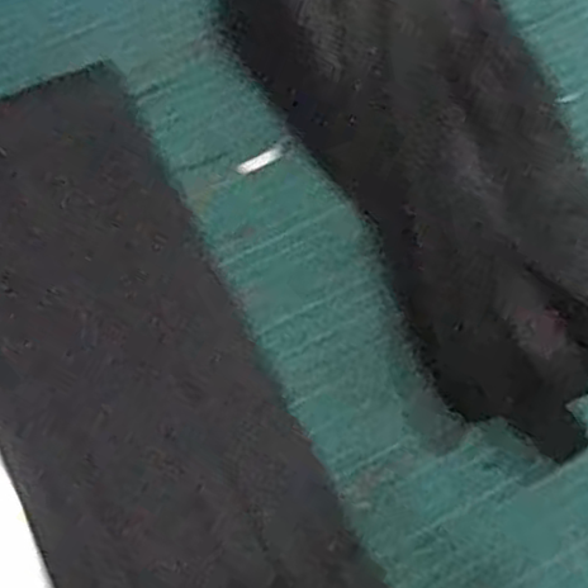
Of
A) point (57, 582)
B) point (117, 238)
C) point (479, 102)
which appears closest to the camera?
point (57, 582)

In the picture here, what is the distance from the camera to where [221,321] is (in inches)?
22.38

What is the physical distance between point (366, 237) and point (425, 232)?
3.8cm

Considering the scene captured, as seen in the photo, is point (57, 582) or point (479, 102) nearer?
point (57, 582)

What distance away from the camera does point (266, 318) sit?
0.57 meters

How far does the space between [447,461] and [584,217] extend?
0.605ft

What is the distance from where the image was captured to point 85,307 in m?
0.56

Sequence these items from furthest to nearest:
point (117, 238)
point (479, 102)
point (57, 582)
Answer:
point (479, 102)
point (117, 238)
point (57, 582)

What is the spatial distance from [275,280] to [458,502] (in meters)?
0.18

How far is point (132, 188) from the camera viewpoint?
0.57 metres

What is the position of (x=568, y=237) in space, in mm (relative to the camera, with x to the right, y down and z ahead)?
(177, -38, 593)

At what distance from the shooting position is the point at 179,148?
0.59 metres

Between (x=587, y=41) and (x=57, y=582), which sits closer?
(x=57, y=582)

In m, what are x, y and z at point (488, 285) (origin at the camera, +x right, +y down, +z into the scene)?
(0.124, -0.006, 0.585)

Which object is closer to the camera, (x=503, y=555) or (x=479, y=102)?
(x=503, y=555)

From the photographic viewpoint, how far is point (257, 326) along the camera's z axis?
0.57 meters

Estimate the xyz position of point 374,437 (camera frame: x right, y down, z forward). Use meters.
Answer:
(0.048, 0.088, 0.560)

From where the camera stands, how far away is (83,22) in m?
0.60

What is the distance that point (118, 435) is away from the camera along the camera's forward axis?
0.55m

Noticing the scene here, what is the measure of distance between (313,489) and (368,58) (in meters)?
0.30

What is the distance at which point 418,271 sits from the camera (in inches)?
23.19

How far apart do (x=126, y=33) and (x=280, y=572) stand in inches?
14.71

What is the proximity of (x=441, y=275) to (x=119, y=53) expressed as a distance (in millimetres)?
271
